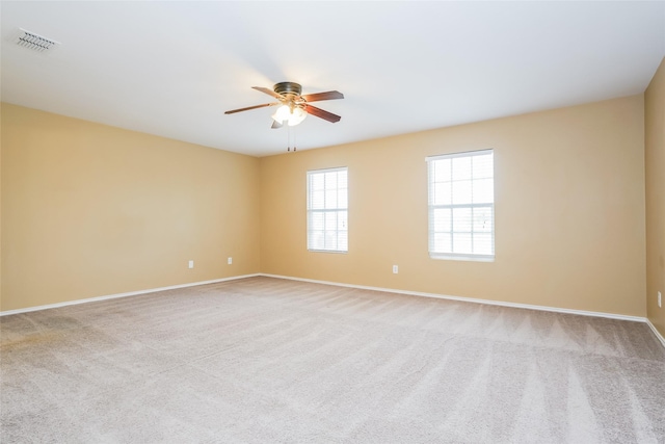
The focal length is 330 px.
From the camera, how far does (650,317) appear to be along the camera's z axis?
3.45m

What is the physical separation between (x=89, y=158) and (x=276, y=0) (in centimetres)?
402

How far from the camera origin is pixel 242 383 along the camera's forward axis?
7.49 ft

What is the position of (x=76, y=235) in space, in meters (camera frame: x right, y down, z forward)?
(-3.50, 0.18, 4.55)

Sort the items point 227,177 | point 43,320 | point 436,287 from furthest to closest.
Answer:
point 227,177 → point 436,287 → point 43,320

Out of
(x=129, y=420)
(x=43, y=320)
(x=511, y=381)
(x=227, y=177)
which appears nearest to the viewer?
(x=129, y=420)

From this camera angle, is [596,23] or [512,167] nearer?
[596,23]

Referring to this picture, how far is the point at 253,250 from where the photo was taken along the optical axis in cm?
704

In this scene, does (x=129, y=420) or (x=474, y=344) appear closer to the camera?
(x=129, y=420)

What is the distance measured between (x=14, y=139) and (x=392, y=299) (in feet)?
17.2

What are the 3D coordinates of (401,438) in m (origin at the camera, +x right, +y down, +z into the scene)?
(0.35, 1.10, 1.70)

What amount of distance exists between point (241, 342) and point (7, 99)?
3.97 meters

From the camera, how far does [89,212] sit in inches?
185

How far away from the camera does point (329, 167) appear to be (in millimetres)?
6121

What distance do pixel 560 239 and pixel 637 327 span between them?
1.13 metres

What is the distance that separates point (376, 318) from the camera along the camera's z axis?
386cm

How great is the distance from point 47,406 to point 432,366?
8.34 feet

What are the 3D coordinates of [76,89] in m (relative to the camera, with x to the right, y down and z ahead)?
(-2.75, -1.42, 3.57)

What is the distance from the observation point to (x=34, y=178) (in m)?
4.20

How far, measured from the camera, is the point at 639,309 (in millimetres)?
3660

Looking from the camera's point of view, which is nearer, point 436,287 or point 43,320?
point 43,320

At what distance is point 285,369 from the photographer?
2496 mm

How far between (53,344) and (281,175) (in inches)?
181
